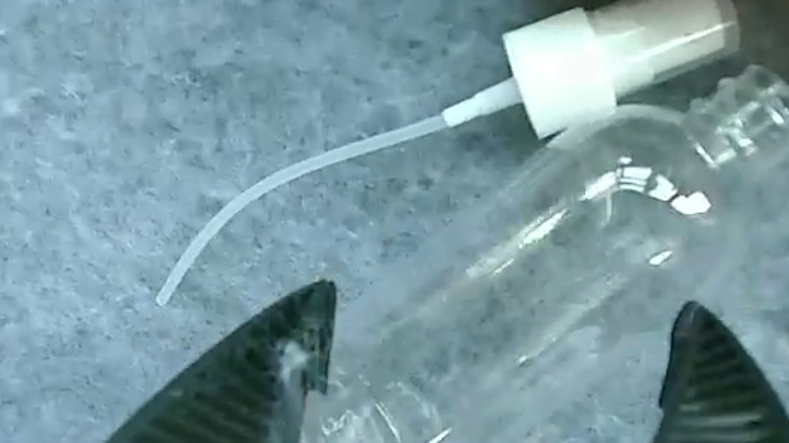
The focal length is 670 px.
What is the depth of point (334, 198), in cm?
16.2
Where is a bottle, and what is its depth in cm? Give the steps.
Location: (493, 330)
Edge pixels: (485, 199), (611, 355)
Size in pixels = sqrt((611 - 485)^2 + (355 - 199)^2) = 201 px
True size: about 4.4 cm
Depth = focal length * true size / size in pixels = 670 * 4.4 / 201 = 14.7 cm
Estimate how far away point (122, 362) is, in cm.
18.3
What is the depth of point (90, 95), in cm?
17.5
